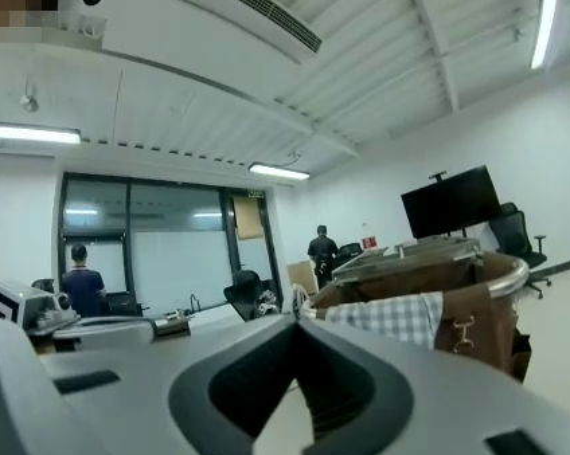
the point at (445, 332) camera depth - 23 cm
the point at (459, 98) camera depth - 212 cm
the point at (313, 191) camera depth - 432 cm
the point at (464, 180) camera depth - 203 cm
the point at (157, 259) camera depth - 285 cm
